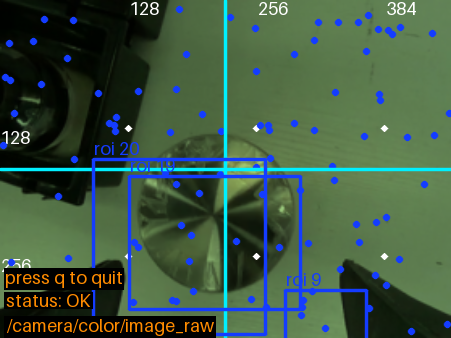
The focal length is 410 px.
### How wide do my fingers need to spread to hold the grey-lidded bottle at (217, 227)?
The width of the grey-lidded bottle at (217, 227) is 0.069 m.

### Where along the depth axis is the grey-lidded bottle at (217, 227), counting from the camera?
The range from the camera to the grey-lidded bottle at (217, 227) is 0.171 m.

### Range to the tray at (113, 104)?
Seen from the camera, the tray at (113, 104) lies at a depth of 0.268 m.

